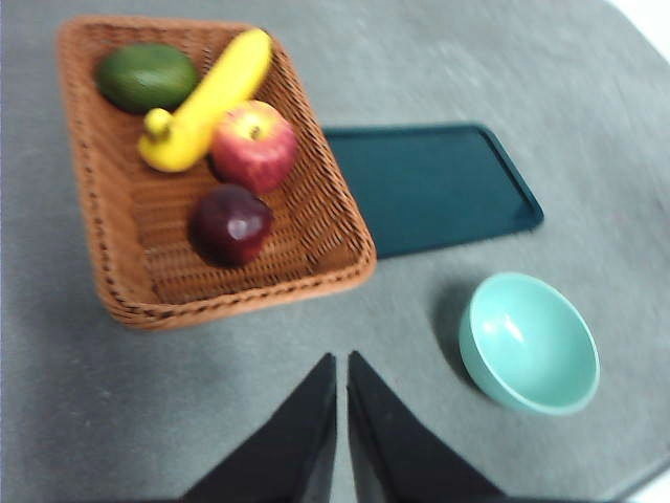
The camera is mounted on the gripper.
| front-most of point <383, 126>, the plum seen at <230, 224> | The plum seen at <230, 224>. |
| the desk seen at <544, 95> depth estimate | 71.5cm. |
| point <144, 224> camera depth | 37.9cm. |
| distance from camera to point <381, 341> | 40.6cm. |
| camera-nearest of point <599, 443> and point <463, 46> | Point <599, 443>. |
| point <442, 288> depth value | 45.9cm. |
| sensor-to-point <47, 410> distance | 30.2cm. |
